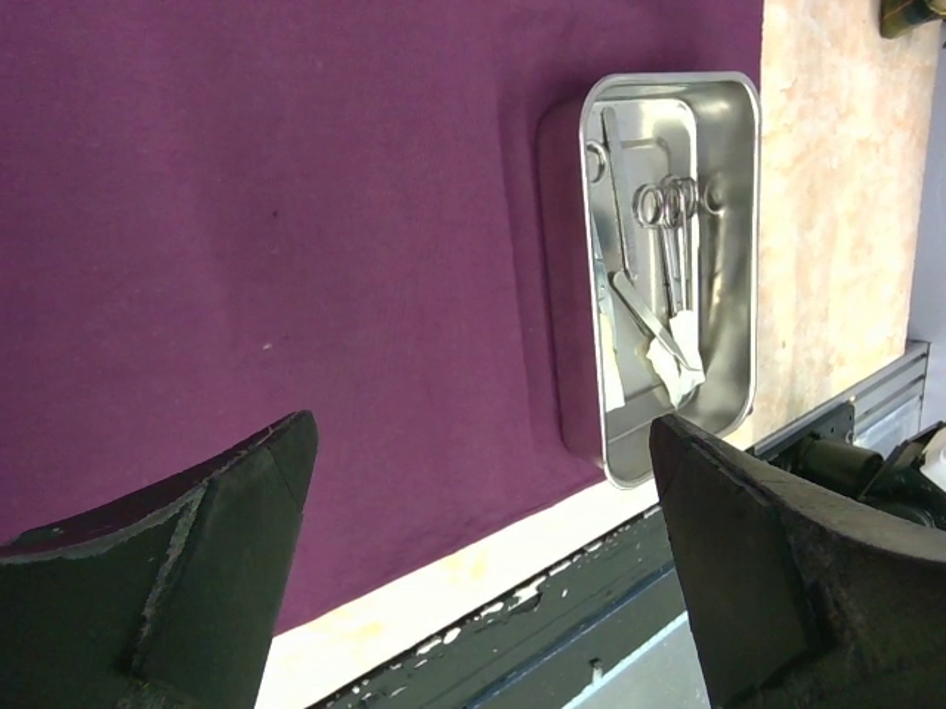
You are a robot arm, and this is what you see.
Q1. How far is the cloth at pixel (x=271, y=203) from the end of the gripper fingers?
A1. 161 mm

